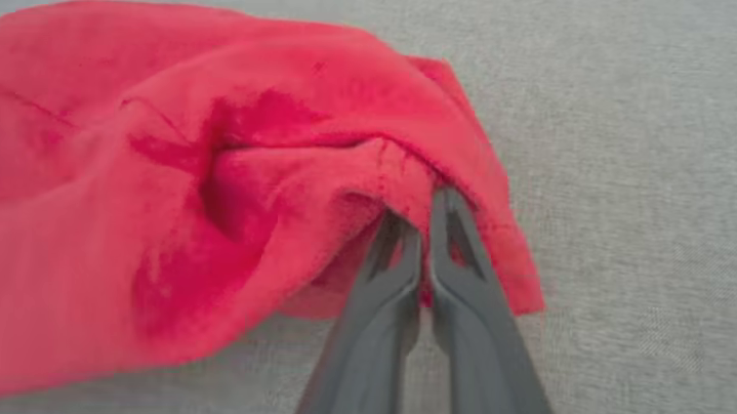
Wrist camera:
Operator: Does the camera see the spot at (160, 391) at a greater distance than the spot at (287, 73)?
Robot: Yes.
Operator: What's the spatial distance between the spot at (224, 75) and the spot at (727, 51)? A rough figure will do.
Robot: 24 cm.
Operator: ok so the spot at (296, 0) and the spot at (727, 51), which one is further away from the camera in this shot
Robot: The spot at (296, 0).
